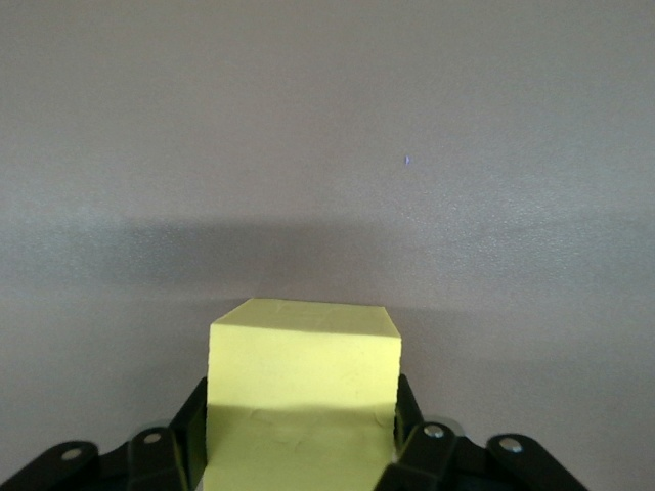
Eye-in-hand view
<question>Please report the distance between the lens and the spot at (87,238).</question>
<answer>Roughly 19.2 centimetres</answer>
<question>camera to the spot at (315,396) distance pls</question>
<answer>Roughly 12.8 centimetres</answer>
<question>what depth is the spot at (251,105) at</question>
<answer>Roughly 18.8 centimetres</answer>
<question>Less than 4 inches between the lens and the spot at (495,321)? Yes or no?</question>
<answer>No</answer>
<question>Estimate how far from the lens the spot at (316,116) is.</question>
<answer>Roughly 18.6 centimetres</answer>
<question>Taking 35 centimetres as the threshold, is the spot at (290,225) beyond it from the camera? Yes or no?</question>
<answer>No</answer>
